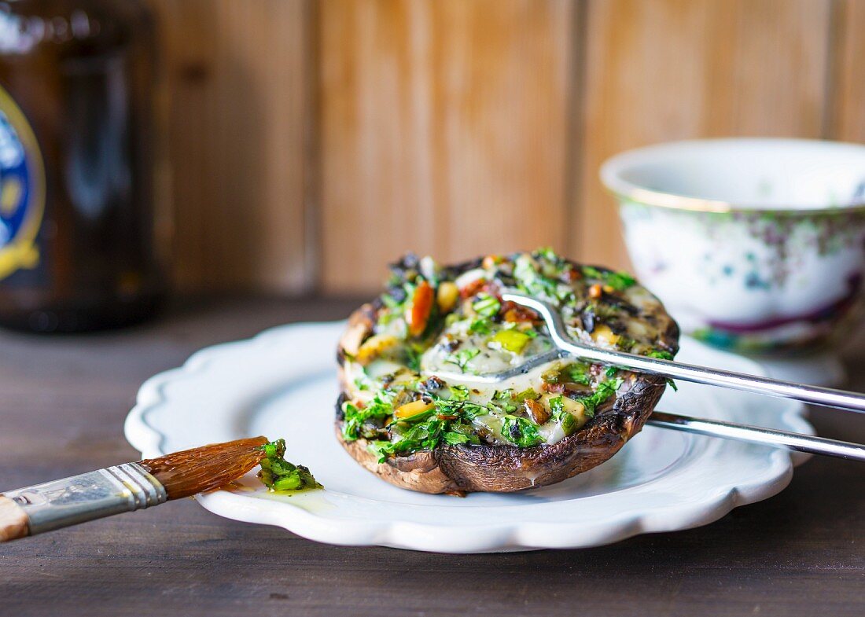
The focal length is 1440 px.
### Straight-line distance, the stuffed portobello mushroom located at (495, 340) to the brush bristles located at (205, 466) (cm)? Tell me briefly.
My estimate is 9.7 centimetres.

### How long is the stuffed portobello mushroom located at (495, 340) (cm)? Tell me briefly.
I make the stuffed portobello mushroom located at (495, 340) about 10.0 centimetres.

